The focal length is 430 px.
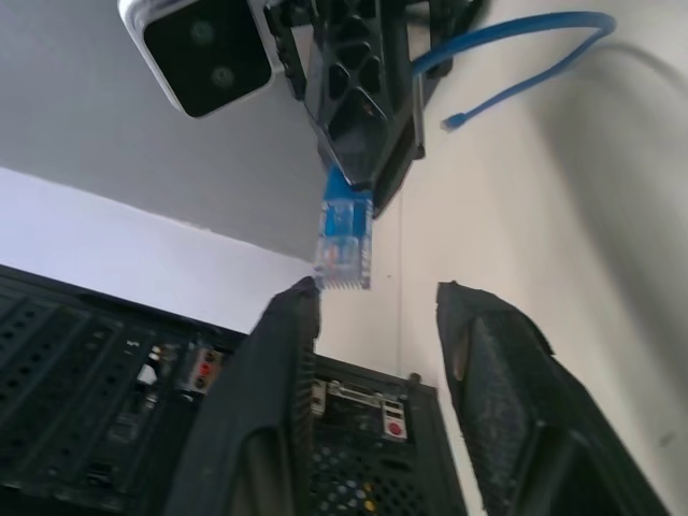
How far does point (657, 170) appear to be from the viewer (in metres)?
0.183

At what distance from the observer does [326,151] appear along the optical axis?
104 millimetres

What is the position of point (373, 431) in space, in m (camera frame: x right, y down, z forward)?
(0.019, 0.107, 0.265)

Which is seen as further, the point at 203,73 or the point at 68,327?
the point at 68,327

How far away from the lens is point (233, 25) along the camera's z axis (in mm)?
151

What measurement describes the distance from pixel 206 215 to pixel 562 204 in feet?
2.446

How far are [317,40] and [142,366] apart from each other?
0.687ft

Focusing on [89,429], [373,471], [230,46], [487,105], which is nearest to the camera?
[230,46]

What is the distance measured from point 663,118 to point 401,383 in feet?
0.723

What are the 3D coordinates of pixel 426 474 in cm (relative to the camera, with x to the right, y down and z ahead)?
(5.0, 12.7, 25.1)

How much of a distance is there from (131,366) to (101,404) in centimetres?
2.9

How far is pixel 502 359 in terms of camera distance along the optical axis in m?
0.067

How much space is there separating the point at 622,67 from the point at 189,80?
219 mm

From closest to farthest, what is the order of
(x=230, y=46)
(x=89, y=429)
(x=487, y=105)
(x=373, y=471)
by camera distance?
(x=230, y=46)
(x=89, y=429)
(x=373, y=471)
(x=487, y=105)

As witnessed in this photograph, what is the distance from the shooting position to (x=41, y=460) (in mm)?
184

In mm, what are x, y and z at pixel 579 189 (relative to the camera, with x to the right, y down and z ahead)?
(128, -39, 227)

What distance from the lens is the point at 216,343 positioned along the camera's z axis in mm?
280

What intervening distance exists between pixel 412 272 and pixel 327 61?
0.348 metres

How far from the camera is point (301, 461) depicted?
0.068m

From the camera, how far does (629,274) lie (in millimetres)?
181

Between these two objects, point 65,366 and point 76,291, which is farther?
point 76,291

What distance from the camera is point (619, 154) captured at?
20.7cm

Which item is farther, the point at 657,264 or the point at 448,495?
the point at 448,495
